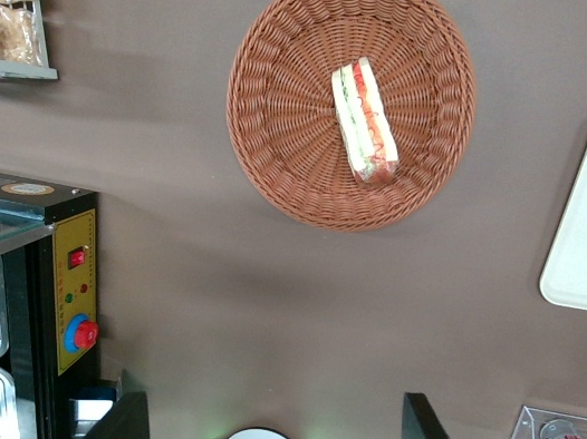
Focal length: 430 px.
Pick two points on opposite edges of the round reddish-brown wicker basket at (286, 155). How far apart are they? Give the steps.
Actual span ≈ 29.1 cm
Opposite edges: (227, 109), (474, 109)
Span in pixels = 474 − 227 = 247 px
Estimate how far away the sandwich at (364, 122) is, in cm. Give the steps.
Actual span ≈ 5.0 cm
Opposite edges: (340, 128), (385, 117)
Span in pixels = √((385 − 340)² + (128 − 117)²) = 46 px
Depth = focal length × actual span ÷ span in pixels = 430 × 5.0 ÷ 46 = 46.7 cm
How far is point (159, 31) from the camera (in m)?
0.553
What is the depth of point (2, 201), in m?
0.522
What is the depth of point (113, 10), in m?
0.551
